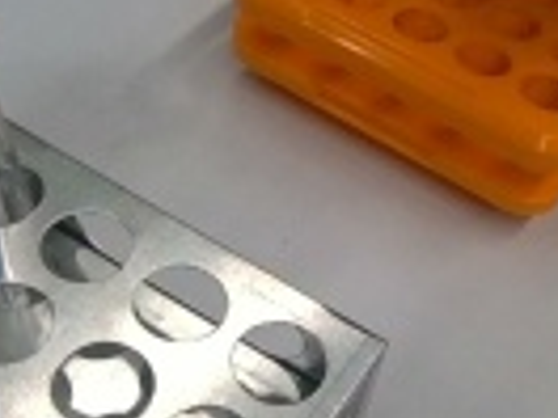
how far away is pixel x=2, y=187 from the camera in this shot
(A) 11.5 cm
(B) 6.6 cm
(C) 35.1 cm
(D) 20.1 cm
D

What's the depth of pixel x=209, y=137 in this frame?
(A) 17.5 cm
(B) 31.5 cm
B

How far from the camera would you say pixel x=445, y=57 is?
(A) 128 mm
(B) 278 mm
B

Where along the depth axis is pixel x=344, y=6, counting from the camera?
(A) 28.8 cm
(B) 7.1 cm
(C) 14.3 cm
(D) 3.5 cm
A

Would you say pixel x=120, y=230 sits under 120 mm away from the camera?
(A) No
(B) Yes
A

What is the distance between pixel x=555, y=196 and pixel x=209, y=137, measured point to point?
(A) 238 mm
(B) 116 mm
B

